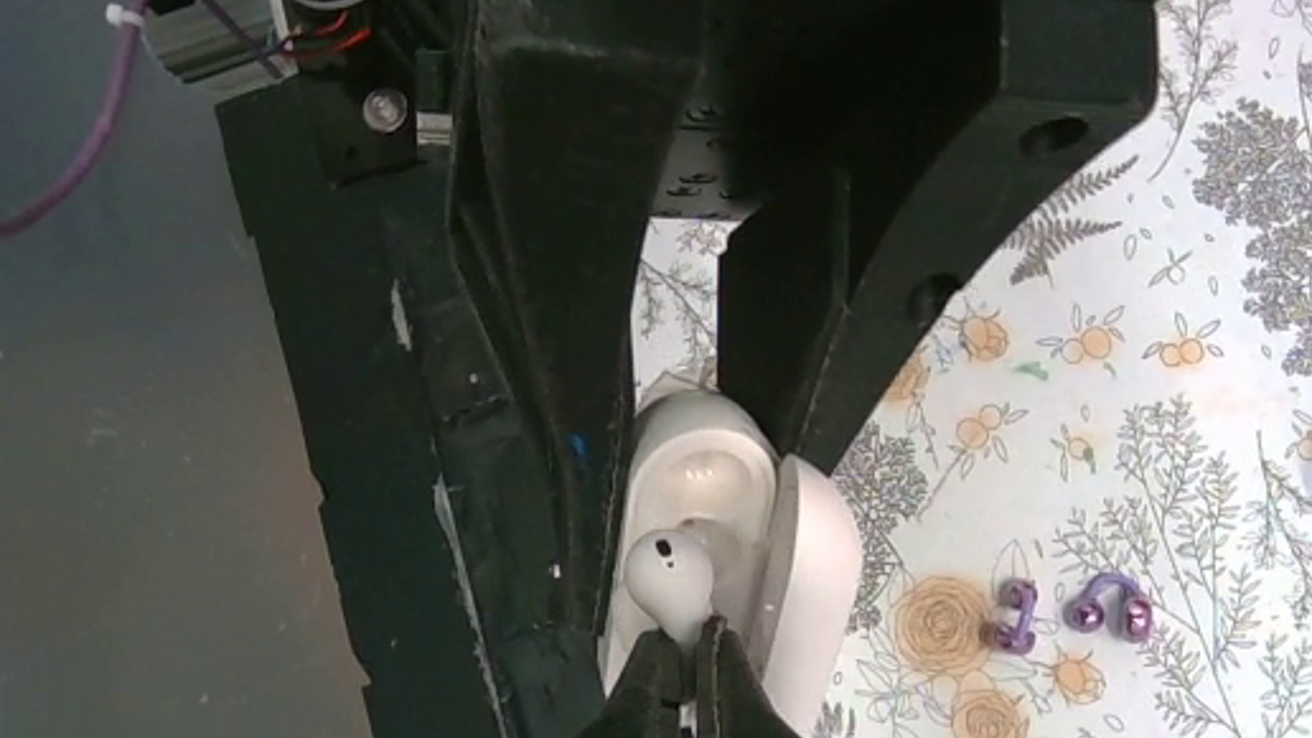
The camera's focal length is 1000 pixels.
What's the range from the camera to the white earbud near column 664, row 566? 0.14 metres
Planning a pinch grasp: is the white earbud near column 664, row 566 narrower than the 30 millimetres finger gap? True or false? true
